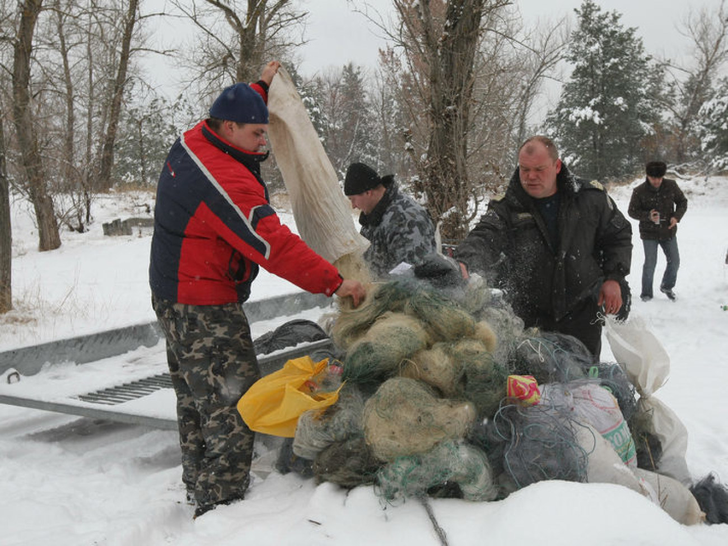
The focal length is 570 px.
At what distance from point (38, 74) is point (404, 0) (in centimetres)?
851

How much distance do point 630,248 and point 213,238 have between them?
2.38m

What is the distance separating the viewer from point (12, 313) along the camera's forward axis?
672cm

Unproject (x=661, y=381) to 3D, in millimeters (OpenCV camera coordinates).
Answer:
(1511, 549, 2893)

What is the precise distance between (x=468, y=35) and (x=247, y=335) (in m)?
4.81

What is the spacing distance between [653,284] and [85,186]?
14.1 metres

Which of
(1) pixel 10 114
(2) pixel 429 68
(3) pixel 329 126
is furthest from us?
(3) pixel 329 126

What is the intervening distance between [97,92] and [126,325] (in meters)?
20.3

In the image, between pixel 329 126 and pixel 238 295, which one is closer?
pixel 238 295

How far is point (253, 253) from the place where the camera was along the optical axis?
8.05ft

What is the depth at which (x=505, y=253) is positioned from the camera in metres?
3.44

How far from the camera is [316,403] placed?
238cm

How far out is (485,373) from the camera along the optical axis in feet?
7.60

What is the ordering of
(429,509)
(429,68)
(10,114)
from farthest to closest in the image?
(10,114)
(429,68)
(429,509)

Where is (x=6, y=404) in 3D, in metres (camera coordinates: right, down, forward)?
(-2.38, 0.87, 3.79)

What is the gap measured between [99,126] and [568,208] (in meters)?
19.1

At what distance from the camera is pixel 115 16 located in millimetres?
9547

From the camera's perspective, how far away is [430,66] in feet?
21.1

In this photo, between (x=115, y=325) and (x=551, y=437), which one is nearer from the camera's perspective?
(x=551, y=437)

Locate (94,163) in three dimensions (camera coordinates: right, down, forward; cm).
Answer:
(-798, -325, 1689)

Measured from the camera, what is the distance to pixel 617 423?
2.46 m

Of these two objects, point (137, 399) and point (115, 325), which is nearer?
point (137, 399)

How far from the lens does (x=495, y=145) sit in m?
8.66
